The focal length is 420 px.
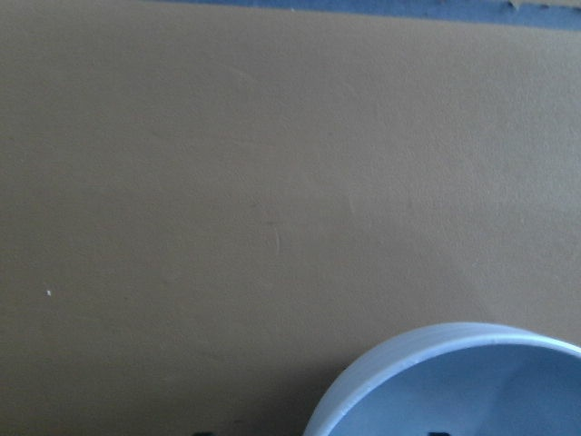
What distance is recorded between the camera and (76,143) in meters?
0.172

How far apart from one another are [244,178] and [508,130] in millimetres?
115

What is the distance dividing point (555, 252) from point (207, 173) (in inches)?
6.18

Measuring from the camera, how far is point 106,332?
181 millimetres

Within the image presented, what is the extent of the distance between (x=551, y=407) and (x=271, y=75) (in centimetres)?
18.2

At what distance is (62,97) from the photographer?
170 millimetres

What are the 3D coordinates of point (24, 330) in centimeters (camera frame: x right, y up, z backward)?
(-11.3, -4.7, -17.8)

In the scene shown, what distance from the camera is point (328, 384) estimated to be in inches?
7.44

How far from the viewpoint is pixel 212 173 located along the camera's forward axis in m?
0.176

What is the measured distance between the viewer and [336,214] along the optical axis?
0.181 m

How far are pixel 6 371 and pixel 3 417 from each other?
0.070 ft

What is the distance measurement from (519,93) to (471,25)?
0.115 ft

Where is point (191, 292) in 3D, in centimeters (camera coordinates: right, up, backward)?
(-4.3, -3.1, -18.1)

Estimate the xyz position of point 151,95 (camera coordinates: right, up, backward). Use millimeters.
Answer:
(-57, 51, -172)

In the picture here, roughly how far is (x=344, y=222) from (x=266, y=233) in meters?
0.034

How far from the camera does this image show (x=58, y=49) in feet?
0.551

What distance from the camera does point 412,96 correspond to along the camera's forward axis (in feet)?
0.583

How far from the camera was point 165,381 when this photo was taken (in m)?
0.184
